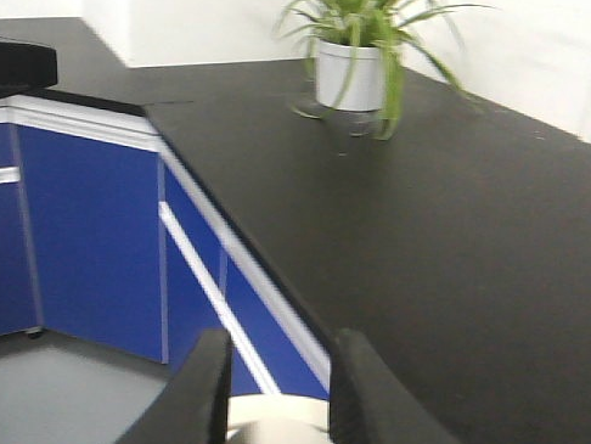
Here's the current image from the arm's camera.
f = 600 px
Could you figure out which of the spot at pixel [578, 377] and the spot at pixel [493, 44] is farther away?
The spot at pixel [493, 44].
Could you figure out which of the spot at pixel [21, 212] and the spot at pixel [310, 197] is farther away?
The spot at pixel [21, 212].
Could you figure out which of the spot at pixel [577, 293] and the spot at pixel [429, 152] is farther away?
The spot at pixel [429, 152].
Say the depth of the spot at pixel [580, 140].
Approximately 115 cm.
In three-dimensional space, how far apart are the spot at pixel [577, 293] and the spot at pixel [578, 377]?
Approximately 15 cm.
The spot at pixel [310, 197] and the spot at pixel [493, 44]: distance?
Approximately 72 cm.
